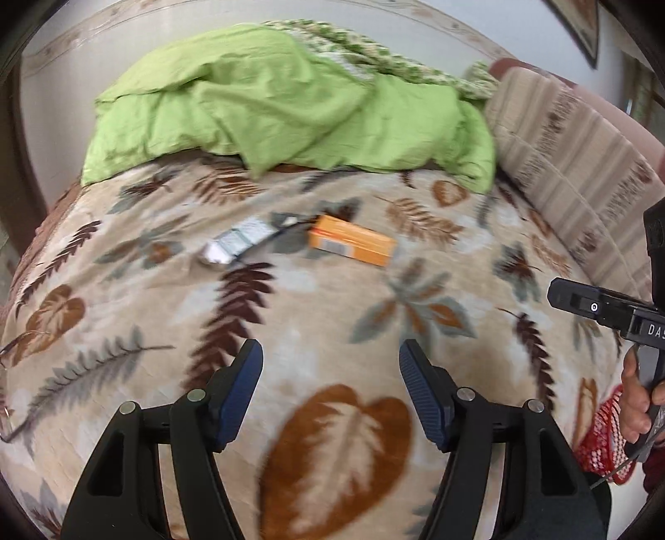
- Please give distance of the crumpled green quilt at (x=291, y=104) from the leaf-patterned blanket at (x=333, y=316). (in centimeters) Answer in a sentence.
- Going straight from the crumpled green quilt at (x=291, y=104) to the leaf-patterned blanket at (x=333, y=316) covers 39.3 cm.
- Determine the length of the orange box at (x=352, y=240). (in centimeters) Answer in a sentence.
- In real life, the orange box at (x=352, y=240) is about 10.8 cm long.
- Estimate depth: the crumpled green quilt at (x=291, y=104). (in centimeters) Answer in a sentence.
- The distance from the camera to the crumpled green quilt at (x=291, y=104) is 39.5 cm.
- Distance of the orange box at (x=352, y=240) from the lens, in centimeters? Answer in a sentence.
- The depth of the orange box at (x=352, y=240) is 31.5 cm.
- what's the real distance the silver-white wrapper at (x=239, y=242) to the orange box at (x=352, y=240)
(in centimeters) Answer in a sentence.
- The straight-line distance between the silver-white wrapper at (x=239, y=242) and the orange box at (x=352, y=240) is 13.6 cm.
